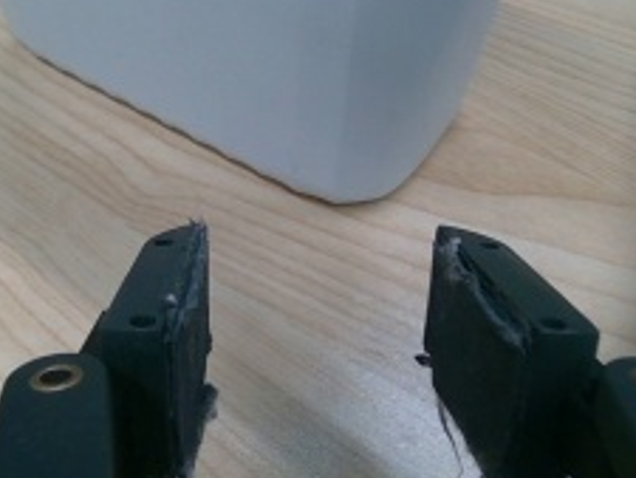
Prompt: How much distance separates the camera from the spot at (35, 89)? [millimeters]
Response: Looks like 186 mm.

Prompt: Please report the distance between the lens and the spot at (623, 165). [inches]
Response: The depth is 7.2 in.

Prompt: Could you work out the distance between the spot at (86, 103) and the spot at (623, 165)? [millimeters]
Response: Close to 160 mm.

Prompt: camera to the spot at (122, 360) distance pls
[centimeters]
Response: About 7.1 cm from the camera.

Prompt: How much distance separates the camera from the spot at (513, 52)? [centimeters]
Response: The depth is 21.1 cm.

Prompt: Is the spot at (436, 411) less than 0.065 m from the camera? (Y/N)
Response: N.

